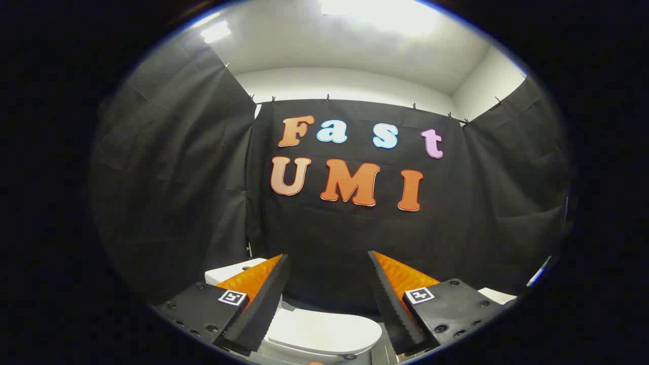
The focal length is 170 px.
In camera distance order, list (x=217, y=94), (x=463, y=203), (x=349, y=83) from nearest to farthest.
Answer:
(x=217, y=94), (x=463, y=203), (x=349, y=83)

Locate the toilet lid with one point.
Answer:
(324,332)

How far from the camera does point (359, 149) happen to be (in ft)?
3.70

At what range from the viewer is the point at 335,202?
43.60 inches

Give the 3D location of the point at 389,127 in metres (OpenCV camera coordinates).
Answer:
(0.438, -0.529, 1.111)

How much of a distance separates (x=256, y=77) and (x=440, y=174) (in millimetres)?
2366

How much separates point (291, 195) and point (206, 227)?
74.2 centimetres

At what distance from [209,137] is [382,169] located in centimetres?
124.1

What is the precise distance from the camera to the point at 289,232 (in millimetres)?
1141

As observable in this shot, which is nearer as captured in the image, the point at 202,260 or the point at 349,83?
the point at 202,260

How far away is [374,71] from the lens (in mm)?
1388

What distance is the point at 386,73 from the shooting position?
1.39m

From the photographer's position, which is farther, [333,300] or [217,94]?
[333,300]

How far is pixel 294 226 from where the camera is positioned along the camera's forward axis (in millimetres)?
1139

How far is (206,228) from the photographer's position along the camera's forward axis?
0.97 m

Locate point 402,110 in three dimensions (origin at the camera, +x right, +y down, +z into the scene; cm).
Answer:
(58.2, -73.0, 111.8)

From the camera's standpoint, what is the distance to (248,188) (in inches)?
48.64

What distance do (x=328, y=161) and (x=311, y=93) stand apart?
87.8cm
